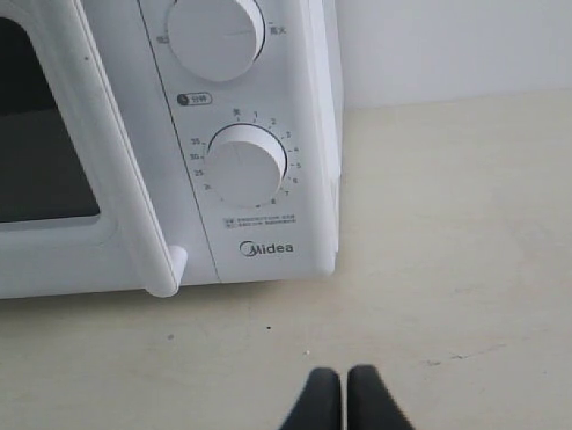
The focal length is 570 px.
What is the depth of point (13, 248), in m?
0.386
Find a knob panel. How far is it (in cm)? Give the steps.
Position in the image: (246, 166)
Opposite edges: (246, 124), (246, 206)
Size in pixels = 206 - 124 = 82 px
Actual size ≈ 5.0 cm
Distance from the camera = focal length * actual size / size in pixels = 570 * 5.0 / 82 = 34.8 cm
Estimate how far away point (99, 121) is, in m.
0.288
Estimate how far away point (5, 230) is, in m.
0.389
